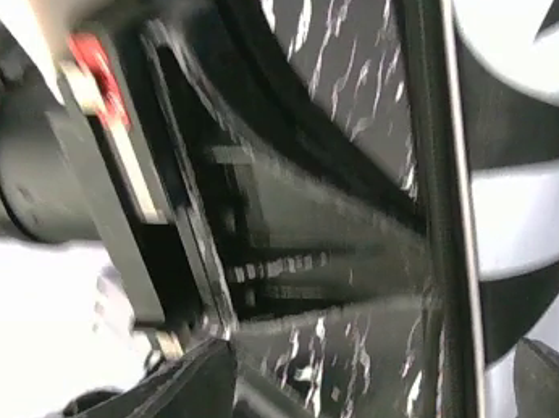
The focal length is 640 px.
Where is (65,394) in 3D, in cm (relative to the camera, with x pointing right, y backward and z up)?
(-28.1, -86.7, -24.7)

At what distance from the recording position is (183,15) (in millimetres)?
158

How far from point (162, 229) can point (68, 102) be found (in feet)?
0.132

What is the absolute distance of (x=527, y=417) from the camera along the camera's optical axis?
125mm

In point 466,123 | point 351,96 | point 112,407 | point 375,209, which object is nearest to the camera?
point 112,407

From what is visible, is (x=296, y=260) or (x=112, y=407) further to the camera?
(x=296, y=260)

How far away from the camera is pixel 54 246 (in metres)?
0.204

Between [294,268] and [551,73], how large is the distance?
91mm

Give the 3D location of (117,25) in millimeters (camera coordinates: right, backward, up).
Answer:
(-35, -153, 41)

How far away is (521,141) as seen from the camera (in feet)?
0.545

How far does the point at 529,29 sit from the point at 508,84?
0.048 ft

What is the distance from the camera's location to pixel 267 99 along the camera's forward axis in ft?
0.598

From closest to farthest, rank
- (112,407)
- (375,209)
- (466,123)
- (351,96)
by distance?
(112,407) < (466,123) < (375,209) < (351,96)

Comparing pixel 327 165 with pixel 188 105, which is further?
pixel 327 165

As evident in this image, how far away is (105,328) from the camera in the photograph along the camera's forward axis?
2.736ft

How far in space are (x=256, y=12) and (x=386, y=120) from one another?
26.6cm

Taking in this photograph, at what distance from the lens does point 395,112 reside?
432mm

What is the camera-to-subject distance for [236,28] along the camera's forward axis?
6.95 inches

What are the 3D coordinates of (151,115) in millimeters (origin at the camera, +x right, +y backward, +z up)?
(-30, -159, 22)

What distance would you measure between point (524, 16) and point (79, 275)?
2.486ft

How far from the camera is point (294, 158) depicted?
0.576 ft

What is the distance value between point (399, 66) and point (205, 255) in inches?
11.44
